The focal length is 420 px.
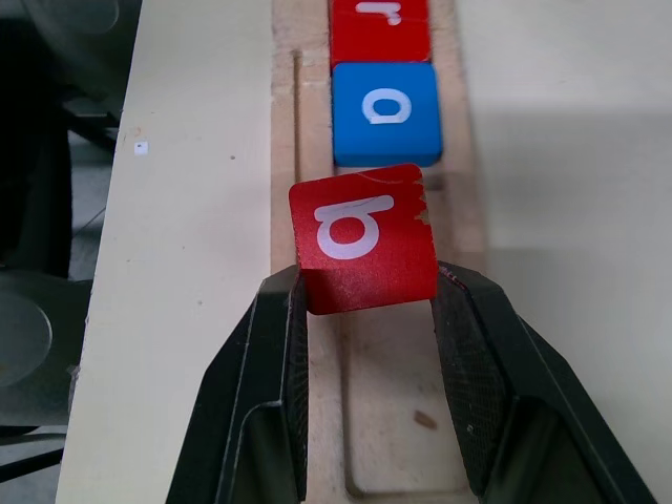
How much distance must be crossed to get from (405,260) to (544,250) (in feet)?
0.187

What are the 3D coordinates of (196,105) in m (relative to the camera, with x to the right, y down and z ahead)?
(-0.046, -0.050, 0.141)

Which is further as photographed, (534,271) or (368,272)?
(534,271)

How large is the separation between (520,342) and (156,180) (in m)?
0.118

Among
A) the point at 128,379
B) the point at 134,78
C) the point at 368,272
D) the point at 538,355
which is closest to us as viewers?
the point at 538,355

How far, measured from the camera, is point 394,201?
9.5 centimetres

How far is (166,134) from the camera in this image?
139 millimetres

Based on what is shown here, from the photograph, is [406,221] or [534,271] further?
[534,271]

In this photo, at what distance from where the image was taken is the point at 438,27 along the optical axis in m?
0.139

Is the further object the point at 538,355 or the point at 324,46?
the point at 324,46

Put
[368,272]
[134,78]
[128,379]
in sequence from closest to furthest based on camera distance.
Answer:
[368,272] < [128,379] < [134,78]

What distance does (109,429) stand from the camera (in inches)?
4.59

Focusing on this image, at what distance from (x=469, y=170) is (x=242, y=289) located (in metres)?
0.078

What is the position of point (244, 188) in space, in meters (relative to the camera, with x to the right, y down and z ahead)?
(-0.028, -0.020, 0.133)

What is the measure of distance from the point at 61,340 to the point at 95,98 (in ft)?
0.616

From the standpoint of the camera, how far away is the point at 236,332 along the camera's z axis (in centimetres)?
7.1

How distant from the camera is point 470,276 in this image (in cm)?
8.6

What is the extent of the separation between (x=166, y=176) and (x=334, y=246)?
7.2 centimetres

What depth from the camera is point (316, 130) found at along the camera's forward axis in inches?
5.14

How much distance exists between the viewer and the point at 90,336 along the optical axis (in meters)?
0.123

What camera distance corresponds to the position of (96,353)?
0.122 m

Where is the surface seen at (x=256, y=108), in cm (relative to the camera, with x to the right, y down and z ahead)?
(-2.5, -4.8, 13.9)

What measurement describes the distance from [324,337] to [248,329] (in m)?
0.047
